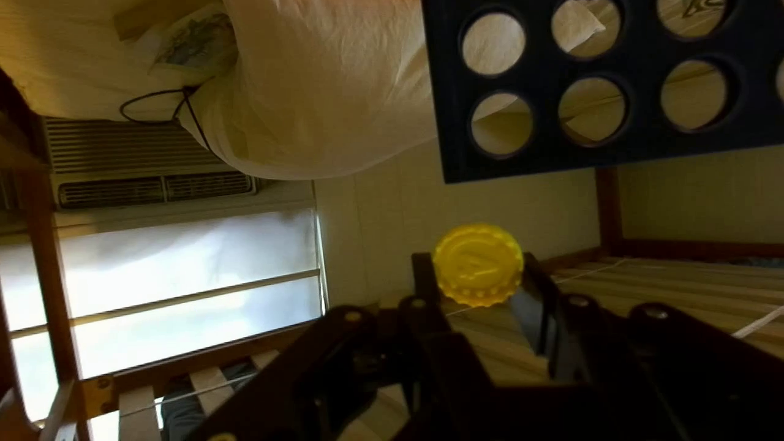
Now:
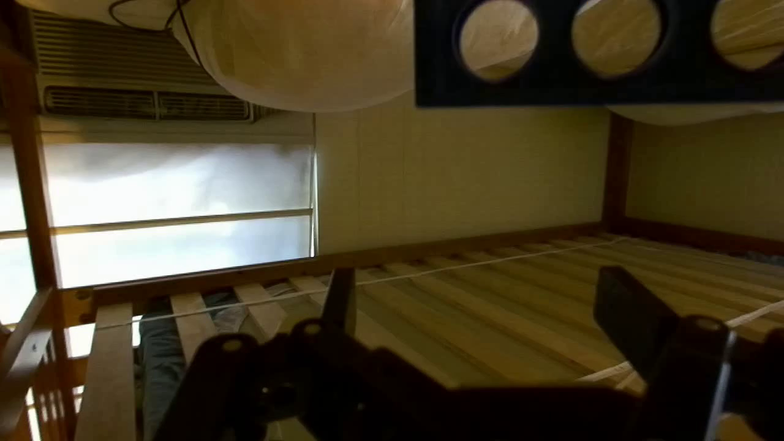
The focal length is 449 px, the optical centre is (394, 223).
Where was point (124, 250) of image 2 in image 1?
[141, 333]
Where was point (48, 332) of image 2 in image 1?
[73, 425]
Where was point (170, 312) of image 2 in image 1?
[191, 390]
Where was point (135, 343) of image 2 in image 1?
[160, 426]
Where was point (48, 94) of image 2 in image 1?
[62, 191]
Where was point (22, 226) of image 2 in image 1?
[42, 321]
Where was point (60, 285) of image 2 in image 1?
[81, 376]
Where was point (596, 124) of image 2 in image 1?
hidden
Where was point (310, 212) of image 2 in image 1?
[317, 272]
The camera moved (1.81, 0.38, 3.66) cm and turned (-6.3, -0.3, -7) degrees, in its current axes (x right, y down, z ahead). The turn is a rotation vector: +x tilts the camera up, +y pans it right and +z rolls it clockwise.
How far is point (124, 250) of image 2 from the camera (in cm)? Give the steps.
Match in image 1: (141, 333)
Lens distortion: small
Corrected for the turn = (141, 333) rotated by (6.3, 0.3, 7) degrees = (140, 251)
Shift in x = 140 − 124 = 16 px
Pixels from centre = 140 − 394 = -254 px
Depth = (focal length × move right − pixels from centre × move ahead) / shift = (449 × 1.81 − (-254) × 3.66) / 16 = (812.69 − (-929.64)) / 16 = 1742.33 / 16 = 108.9 cm
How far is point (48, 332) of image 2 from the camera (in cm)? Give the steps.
Match in image 1: (73, 425)
Lens distortion: small
Corrected for the turn = (73, 425) rotated by (6.3, 0.3, 7) degrees = (70, 330)
Shift in x = 70 − 48 = 22 px
Pixels from centre = 70 − 394 = -324 px
Depth = (focal length × move right − pixels from centre × move ahead) / shift = (449 × 1.81 − (-324) × 3.66) / 22 = (812.69 − (-1185.84)) / 22 = 1998.53 / 22 = 90.8 cm
